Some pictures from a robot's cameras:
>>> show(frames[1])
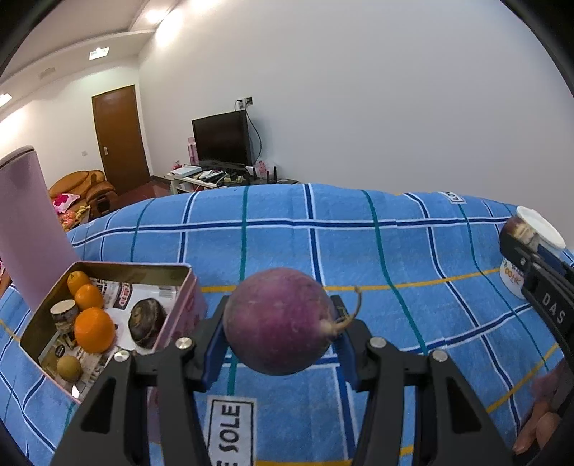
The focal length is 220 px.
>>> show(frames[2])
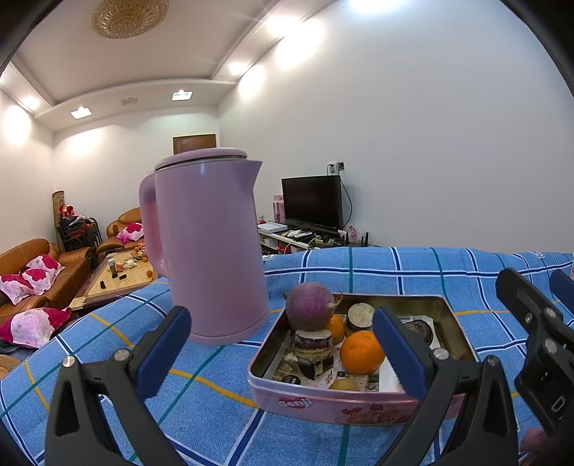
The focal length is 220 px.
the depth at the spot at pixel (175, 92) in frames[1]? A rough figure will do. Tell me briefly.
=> Its depth is about 200 cm.
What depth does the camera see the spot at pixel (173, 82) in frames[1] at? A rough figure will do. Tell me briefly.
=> It's 193 cm away.
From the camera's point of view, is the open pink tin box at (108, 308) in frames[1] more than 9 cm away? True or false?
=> true
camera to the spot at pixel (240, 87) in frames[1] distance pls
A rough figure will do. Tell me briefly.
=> About 142 cm from the camera.
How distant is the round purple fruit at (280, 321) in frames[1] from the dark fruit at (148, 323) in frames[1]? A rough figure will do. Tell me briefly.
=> roughly 14 cm
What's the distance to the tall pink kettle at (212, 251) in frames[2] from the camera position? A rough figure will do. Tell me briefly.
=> 22 cm from the camera.
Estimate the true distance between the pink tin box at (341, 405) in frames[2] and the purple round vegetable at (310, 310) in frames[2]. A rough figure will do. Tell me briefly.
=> I get 9 cm.
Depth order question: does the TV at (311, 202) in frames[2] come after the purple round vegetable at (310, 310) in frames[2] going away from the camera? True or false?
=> true
